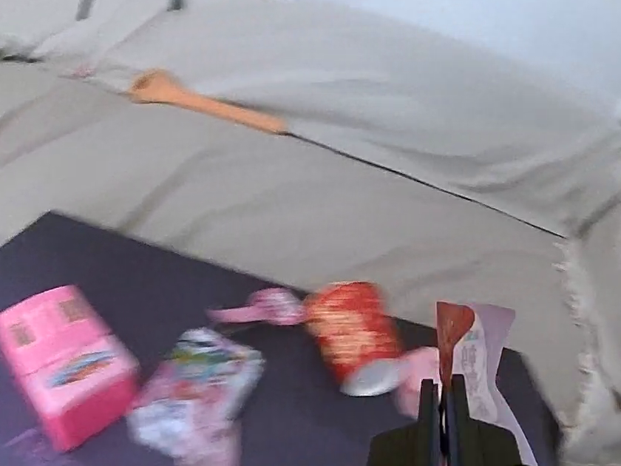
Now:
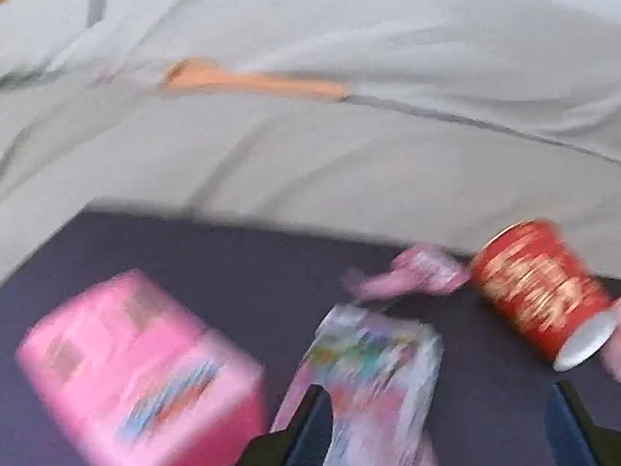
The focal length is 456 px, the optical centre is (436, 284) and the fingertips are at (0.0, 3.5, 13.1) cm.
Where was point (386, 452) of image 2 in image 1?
[204, 426]
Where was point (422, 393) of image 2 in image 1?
[240, 393]
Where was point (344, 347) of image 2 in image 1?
[196, 354]
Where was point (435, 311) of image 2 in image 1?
[274, 339]
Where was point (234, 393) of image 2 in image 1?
[113, 374]
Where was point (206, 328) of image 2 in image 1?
[109, 332]
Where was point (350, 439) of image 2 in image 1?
[182, 414]
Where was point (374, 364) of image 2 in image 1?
[214, 368]
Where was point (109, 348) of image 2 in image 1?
[49, 332]
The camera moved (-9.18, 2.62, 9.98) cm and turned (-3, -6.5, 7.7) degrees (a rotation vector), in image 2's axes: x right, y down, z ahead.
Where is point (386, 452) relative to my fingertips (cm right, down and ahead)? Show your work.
In image 1: (204, 426)
Lens distortion: too large to triangulate
Depth by eye ≈ 18.5 cm
Right of the camera ≈ -2.1 cm
Down from the camera ≈ 7.2 cm
From the fingertips = (right, down, depth) - fingertips = (-2.1, 7.2, 18.5) - (0.0, 3.5, 13.1) = (-2.1, 3.7, 5.4) cm
Would the fingertips close on that exact spot? no
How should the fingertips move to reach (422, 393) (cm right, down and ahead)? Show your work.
In image 1: (240, 393)
Lens distortion: too large to triangulate
Depth by eye ≈ 21.7 cm
Right of the camera = (x - centre x) * depth / focal length = (422 - 436) * 21.7 / 456 = -0.7 cm
Down from the camera = (y - centre y) * depth / focal length = (393 - 284) * 21.7 / 456 = 5.2 cm
From the fingertips = (right, down, depth) - fingertips = (-0.7, 5.2, 21.7) - (0.0, 3.5, 13.1) = (-0.7, 1.7, 8.6) cm
Would the fingertips close on that exact spot? no
